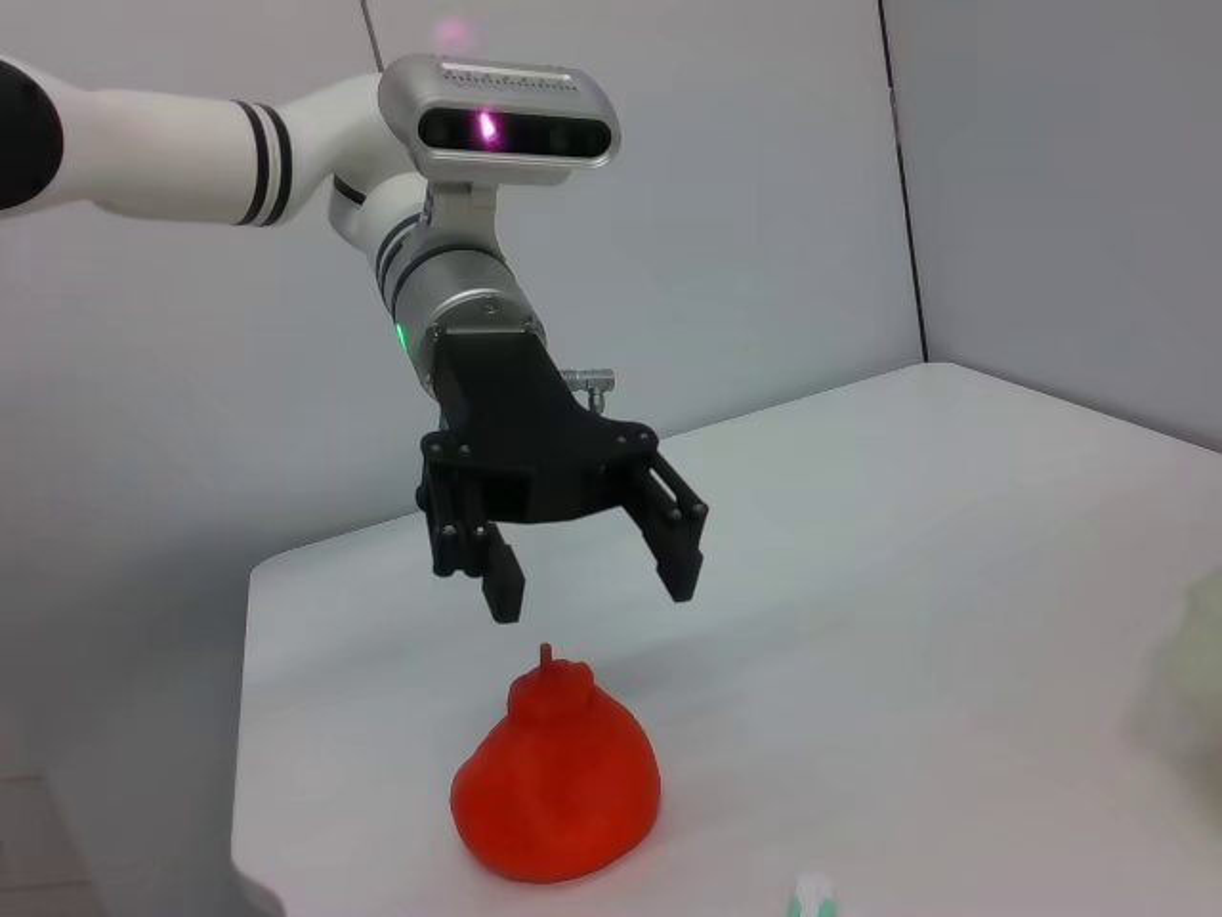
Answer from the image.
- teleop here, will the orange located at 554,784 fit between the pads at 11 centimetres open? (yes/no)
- yes
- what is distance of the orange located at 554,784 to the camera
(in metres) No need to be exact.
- about 0.45 metres
